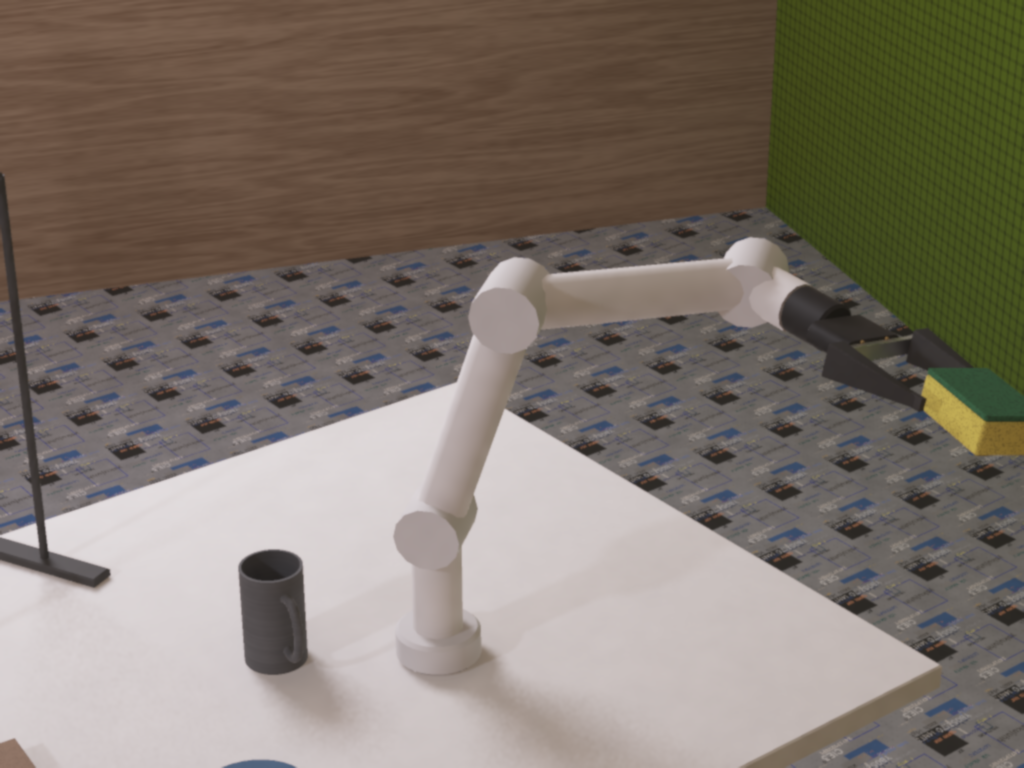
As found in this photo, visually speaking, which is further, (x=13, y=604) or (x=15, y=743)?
(x=13, y=604)

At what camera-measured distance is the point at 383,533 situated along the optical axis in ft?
7.853

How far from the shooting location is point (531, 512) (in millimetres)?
2437

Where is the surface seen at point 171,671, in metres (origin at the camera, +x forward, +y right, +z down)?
(2.140, -0.354, 0.299)

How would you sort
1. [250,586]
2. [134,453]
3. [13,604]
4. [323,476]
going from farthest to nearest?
1. [134,453]
2. [323,476]
3. [13,604]
4. [250,586]

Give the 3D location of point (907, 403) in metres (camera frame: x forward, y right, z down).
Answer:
(1.878, 0.361, 0.018)

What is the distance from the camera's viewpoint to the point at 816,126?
5.511 meters

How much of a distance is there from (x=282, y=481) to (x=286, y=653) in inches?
16.59

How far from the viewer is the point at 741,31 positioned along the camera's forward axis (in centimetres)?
564.4

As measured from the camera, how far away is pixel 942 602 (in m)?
4.010

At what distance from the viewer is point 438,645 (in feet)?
6.956

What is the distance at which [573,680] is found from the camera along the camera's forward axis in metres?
2.124

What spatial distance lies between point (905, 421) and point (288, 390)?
4.708ft

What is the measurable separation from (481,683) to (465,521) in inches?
6.84

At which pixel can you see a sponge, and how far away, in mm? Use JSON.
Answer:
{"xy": [976, 409], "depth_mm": 1830}

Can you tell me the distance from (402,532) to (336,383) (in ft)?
9.294

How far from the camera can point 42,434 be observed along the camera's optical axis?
4650mm

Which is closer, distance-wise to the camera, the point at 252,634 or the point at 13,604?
the point at 252,634
